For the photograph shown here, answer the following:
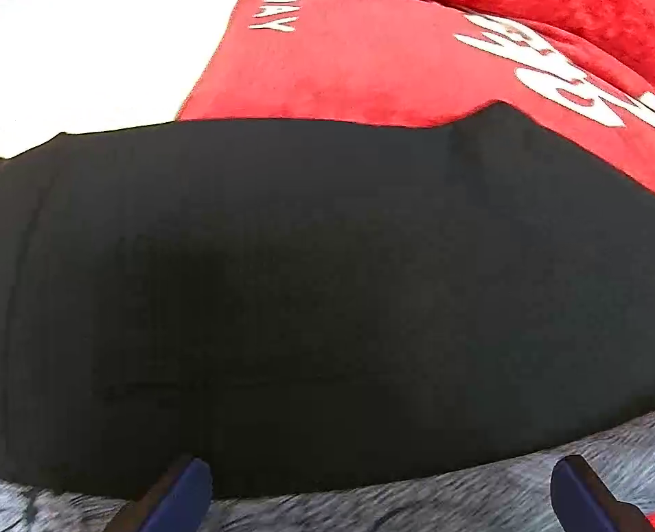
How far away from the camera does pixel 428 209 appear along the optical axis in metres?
0.167

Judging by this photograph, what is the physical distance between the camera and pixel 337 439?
12.1 cm

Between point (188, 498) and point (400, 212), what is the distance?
0.126m

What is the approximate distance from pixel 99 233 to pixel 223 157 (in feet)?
0.184

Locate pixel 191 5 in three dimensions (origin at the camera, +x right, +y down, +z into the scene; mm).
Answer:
(-121, -225, 298)

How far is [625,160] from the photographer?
0.269 m

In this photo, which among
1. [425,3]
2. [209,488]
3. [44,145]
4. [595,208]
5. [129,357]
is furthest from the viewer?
[425,3]

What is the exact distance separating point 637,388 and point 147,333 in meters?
0.198

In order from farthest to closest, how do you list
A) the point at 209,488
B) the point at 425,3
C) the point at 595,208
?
1. the point at 425,3
2. the point at 595,208
3. the point at 209,488

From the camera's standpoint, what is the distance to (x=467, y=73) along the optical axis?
0.935 ft

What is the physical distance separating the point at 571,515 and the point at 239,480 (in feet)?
0.307

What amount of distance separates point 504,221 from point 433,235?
3.6cm

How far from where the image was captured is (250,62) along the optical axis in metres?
0.254

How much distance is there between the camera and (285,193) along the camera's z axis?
0.159 meters

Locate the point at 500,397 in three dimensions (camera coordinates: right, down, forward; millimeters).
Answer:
(61, 45, 135)

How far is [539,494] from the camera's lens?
0.377ft

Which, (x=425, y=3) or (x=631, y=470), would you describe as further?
(x=425, y=3)

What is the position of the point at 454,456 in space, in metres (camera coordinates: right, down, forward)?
(0.041, 0.062, 0.123)

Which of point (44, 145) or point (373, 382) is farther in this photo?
point (44, 145)

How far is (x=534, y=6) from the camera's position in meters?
0.356

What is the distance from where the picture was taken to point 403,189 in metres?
0.171

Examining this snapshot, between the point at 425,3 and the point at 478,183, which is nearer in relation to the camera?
the point at 478,183

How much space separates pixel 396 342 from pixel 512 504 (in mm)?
69
